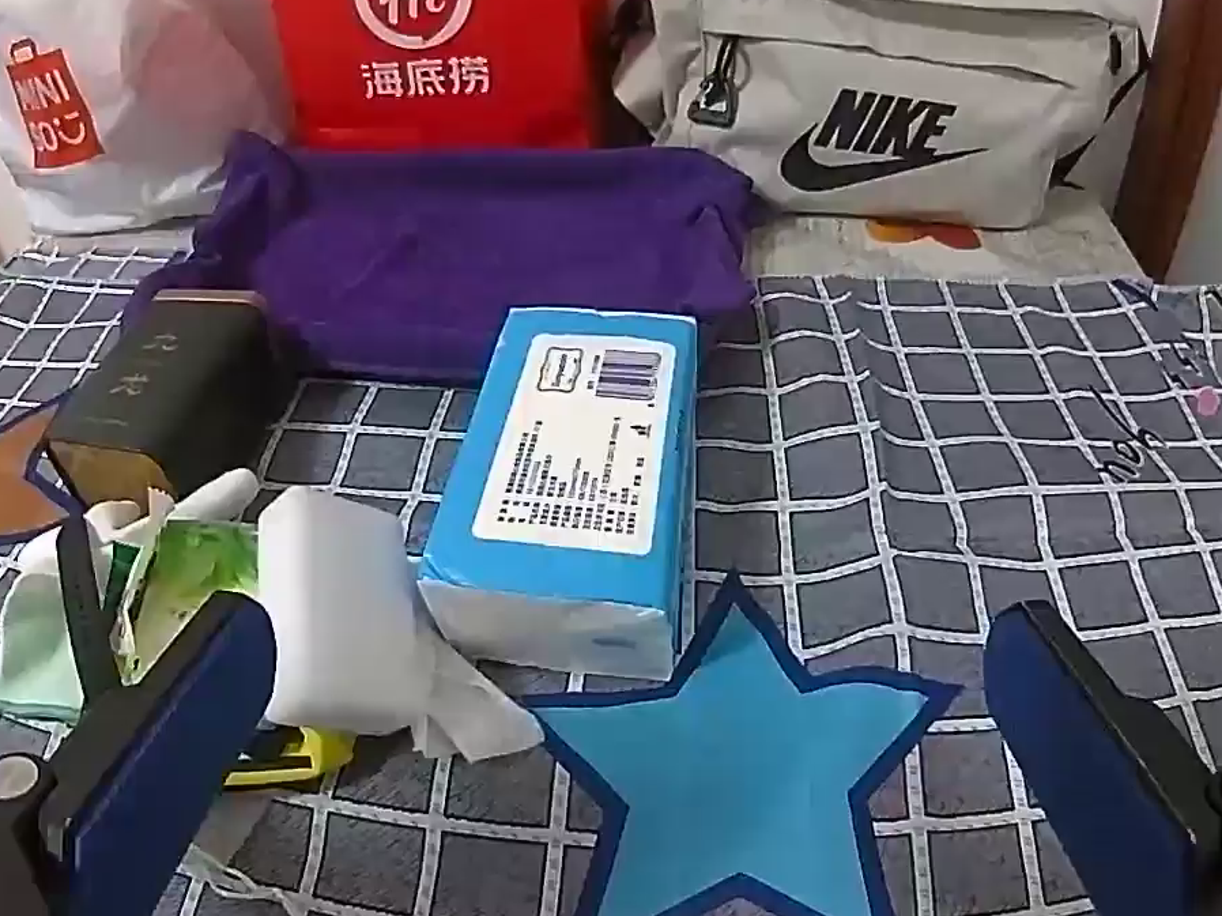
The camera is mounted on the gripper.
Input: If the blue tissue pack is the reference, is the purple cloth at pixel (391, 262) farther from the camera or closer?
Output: Farther.
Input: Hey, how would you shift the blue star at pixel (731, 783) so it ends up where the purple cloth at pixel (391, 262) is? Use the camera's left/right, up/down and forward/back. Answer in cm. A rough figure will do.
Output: 19 cm left, 21 cm up and 26 cm forward.
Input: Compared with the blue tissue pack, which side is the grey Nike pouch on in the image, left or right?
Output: Right.
